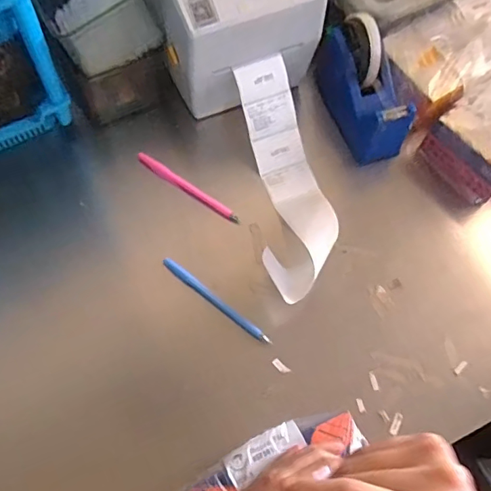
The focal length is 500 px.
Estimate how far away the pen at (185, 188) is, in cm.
62.8
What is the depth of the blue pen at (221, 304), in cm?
56.9
